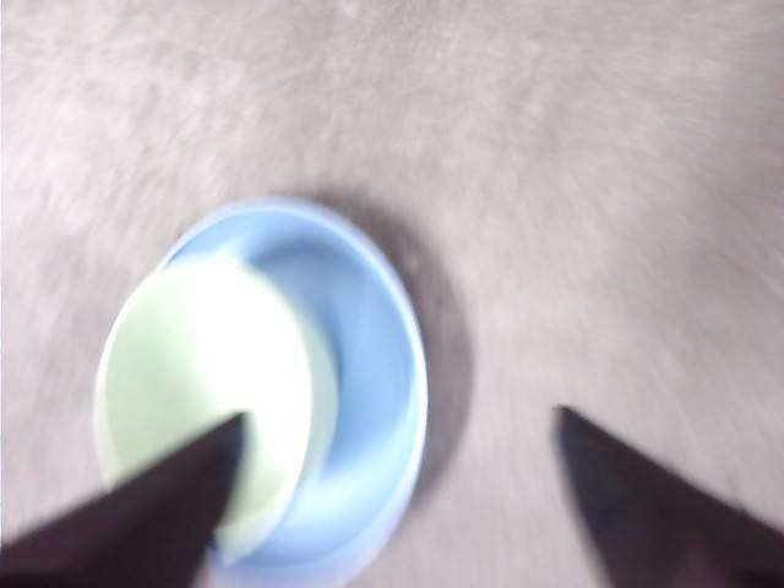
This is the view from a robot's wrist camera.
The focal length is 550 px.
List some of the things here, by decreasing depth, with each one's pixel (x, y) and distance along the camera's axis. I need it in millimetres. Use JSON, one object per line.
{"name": "light green cup", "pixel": [196, 344], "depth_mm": 293}
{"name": "blue bowl", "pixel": [341, 517], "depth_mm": 267}

